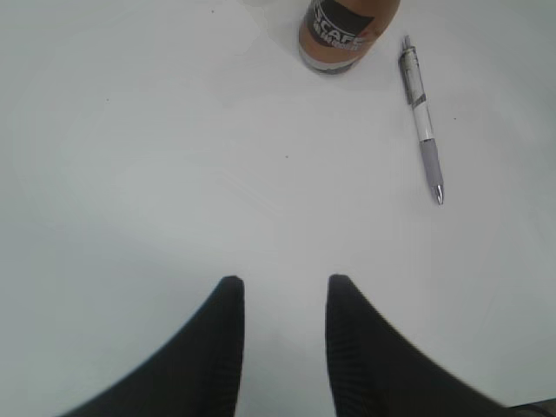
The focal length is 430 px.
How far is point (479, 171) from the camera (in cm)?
37.6
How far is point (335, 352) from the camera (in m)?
0.10
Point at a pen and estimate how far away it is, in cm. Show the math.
Position in the image: (408, 60)
Opposite edges: (403, 39), (440, 204)
Size in the image = √((440 - 403)² + (204 - 39)²) = 169 px
Real size ≈ 15.1 cm
Depth = focal length × real size / size in the image = 430 × 15.1 / 169 = 38.4 cm
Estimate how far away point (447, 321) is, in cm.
35.0
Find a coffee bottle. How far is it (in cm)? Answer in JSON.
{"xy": [339, 30], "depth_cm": 29.9}
